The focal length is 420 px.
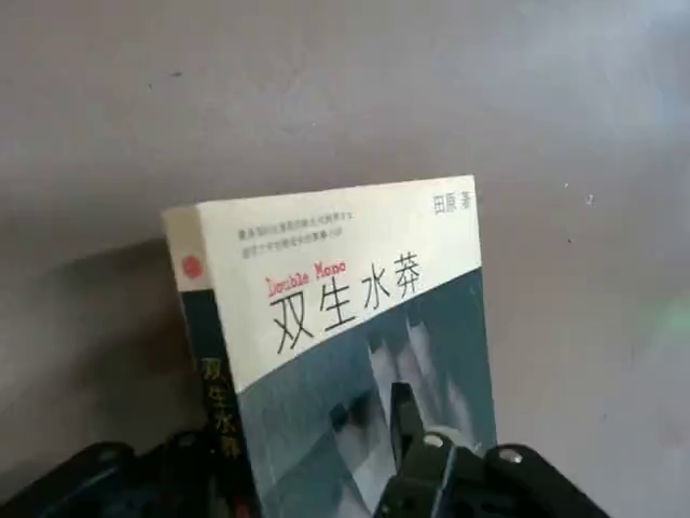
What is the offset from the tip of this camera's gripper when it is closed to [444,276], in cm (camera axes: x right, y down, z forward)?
(4.8, -4.6, 1.4)

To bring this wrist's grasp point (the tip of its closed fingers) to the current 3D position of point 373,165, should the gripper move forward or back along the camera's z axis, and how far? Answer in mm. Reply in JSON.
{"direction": "forward", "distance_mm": 41}

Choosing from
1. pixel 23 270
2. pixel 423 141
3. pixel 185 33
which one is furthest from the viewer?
pixel 423 141

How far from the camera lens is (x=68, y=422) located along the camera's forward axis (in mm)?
124

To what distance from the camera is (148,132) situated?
0.136 meters

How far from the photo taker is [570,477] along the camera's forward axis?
331mm

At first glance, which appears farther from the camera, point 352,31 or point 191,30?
point 352,31

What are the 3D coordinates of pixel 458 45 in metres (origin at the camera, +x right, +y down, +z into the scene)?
(0.063, -0.123, 0.234)

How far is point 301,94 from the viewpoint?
17.2 centimetres

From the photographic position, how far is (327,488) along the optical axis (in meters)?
0.123

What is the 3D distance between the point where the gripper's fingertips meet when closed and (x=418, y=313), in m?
0.048

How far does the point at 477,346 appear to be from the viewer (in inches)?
7.92

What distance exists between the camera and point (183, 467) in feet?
0.315

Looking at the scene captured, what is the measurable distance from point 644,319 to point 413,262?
0.394 m

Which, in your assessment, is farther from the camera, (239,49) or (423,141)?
(423,141)

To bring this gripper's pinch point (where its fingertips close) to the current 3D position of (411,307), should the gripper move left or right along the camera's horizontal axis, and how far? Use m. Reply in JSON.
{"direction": "right", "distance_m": 0.032}

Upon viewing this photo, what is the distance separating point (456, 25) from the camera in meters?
0.232

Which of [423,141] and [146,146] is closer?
[146,146]

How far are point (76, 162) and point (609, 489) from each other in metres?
0.472

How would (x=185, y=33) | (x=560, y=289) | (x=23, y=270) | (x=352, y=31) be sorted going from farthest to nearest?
(x=560, y=289)
(x=352, y=31)
(x=185, y=33)
(x=23, y=270)

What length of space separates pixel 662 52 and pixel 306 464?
551 millimetres

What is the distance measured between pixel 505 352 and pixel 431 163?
0.132 m

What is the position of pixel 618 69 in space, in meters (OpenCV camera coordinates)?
(0.243, -0.175, 0.371)

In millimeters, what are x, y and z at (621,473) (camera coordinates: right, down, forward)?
(262, 199, 396)

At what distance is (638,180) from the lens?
408mm

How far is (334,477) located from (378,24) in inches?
7.58

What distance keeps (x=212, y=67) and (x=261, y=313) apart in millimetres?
99
